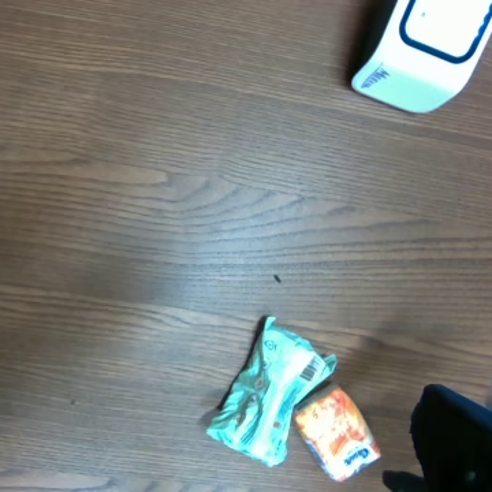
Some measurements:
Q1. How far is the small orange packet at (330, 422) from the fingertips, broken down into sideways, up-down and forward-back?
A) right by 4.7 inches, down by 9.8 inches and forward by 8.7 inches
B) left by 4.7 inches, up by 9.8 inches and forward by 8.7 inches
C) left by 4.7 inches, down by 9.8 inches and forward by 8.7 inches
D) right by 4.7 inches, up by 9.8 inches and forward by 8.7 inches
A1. A

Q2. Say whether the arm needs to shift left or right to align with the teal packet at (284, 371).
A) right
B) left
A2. A

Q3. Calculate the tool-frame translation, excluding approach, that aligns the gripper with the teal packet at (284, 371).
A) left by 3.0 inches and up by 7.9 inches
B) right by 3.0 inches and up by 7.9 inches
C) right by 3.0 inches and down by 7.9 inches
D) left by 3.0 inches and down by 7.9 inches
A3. C

